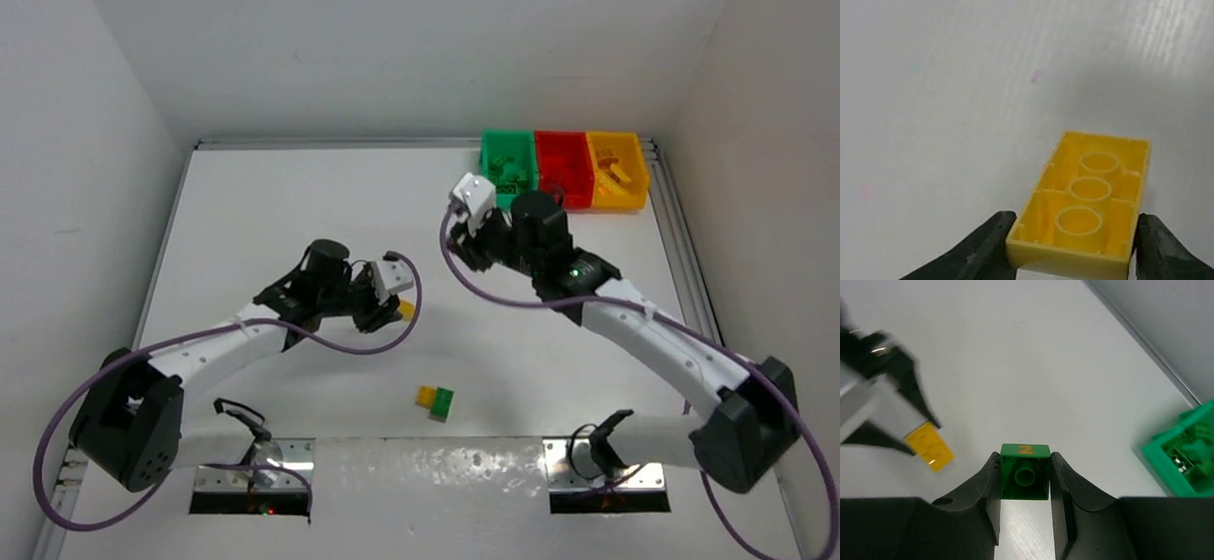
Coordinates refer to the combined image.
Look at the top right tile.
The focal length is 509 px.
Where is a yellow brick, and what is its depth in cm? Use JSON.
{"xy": [1080, 203], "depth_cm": 14.4}
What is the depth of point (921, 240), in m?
0.257
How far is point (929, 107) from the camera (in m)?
0.268
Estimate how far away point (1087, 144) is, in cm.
17.4
